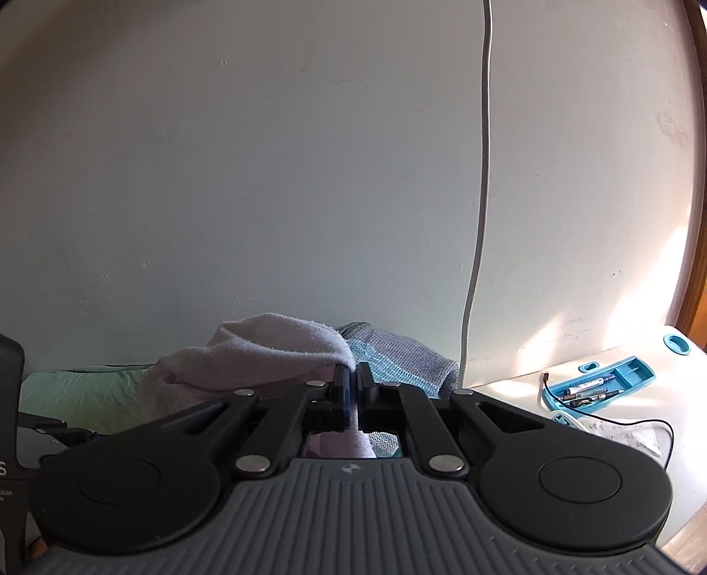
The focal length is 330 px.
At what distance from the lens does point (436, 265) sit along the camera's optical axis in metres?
0.458

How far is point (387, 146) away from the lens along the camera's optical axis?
1.261 feet

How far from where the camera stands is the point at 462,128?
0.382m

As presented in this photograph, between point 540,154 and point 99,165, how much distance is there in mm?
641

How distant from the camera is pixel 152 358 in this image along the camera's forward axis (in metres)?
0.467

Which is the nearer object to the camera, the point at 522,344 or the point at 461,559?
the point at 461,559

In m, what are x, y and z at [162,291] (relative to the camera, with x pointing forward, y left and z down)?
(0.425, 0.280, 0.005)

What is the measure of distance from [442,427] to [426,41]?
0.441m

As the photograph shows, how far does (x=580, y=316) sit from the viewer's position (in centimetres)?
53.7

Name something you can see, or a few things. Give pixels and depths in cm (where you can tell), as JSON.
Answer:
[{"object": "grey-teal knit", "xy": [398, 358], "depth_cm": 34.2}, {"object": "cable", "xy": [482, 221]}]

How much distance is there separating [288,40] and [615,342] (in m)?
0.867

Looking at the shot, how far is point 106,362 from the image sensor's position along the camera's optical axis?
46.0 cm

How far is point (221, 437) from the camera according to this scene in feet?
0.214

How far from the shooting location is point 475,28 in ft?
1.055

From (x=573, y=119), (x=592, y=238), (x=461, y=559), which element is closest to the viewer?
(x=461, y=559)

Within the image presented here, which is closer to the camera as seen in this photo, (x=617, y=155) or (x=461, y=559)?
(x=461, y=559)

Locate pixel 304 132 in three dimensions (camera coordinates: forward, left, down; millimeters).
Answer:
(367, 60, -188)

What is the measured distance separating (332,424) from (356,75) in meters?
0.392
